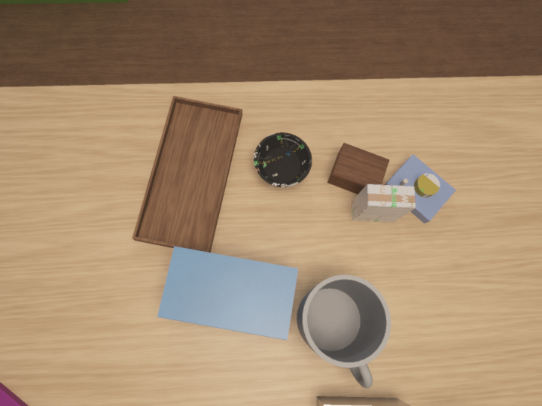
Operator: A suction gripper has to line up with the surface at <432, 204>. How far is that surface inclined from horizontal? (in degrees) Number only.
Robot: 0
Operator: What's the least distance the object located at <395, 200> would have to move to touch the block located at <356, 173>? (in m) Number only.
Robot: 0.004
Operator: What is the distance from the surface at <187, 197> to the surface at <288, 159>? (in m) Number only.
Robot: 0.145
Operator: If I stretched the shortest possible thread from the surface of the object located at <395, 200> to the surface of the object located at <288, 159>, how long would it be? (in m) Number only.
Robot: 0.068
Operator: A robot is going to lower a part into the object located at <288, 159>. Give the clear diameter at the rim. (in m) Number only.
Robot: 0.069
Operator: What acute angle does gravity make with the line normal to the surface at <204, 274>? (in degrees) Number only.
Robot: 0
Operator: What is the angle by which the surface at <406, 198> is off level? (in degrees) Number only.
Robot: 0
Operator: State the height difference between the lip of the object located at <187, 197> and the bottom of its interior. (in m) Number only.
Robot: 0.012
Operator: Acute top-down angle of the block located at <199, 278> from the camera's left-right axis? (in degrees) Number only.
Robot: 10
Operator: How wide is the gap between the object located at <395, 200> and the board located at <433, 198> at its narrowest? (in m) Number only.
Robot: 0.008
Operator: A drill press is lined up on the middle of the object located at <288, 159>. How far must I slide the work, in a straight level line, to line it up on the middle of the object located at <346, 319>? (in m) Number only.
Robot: 0.210
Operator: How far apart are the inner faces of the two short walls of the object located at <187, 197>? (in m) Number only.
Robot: 0.198
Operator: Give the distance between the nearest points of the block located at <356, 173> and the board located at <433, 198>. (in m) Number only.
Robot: 0.009
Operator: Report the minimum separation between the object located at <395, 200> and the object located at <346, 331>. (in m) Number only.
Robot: 0.085
